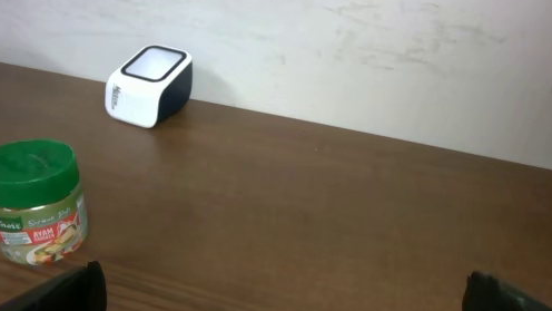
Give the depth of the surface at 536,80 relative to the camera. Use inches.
That's 21.6 in.
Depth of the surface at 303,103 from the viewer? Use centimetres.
It's 62.3 cm away.
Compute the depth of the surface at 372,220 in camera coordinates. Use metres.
Its depth is about 0.415 m.
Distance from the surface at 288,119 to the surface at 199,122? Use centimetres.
About 15.4 cm apart.
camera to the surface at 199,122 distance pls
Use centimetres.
It's about 56.9 cm away.
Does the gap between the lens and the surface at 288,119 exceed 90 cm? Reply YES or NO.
NO
